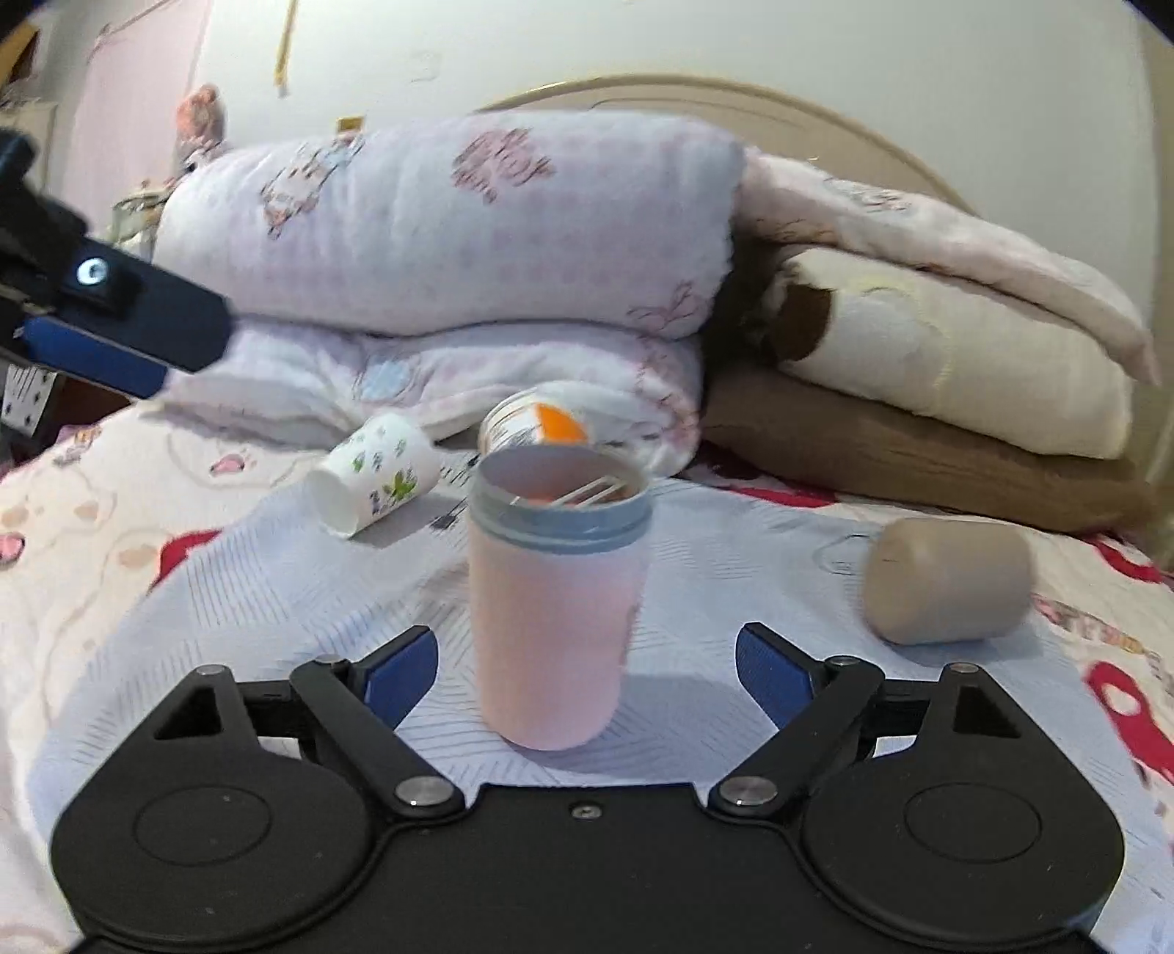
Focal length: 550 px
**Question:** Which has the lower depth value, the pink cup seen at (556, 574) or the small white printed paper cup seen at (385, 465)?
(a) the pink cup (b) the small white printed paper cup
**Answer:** (a) the pink cup

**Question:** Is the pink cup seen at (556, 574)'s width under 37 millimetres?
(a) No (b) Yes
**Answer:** (a) No

